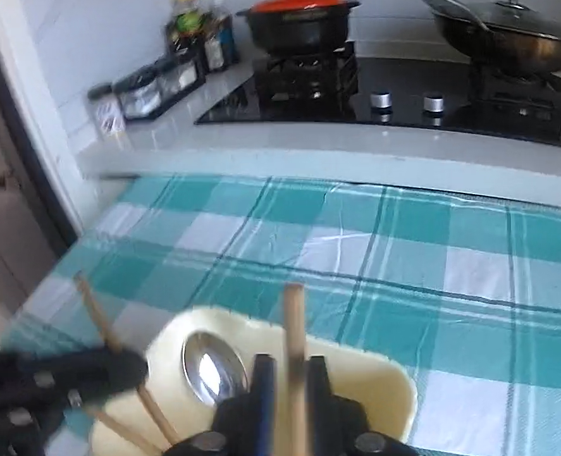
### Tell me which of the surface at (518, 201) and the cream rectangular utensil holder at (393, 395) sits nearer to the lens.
the cream rectangular utensil holder at (393, 395)

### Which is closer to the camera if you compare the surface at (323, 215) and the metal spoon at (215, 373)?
the metal spoon at (215, 373)

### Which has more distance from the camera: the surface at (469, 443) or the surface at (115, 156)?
the surface at (115, 156)

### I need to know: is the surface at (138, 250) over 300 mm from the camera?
yep

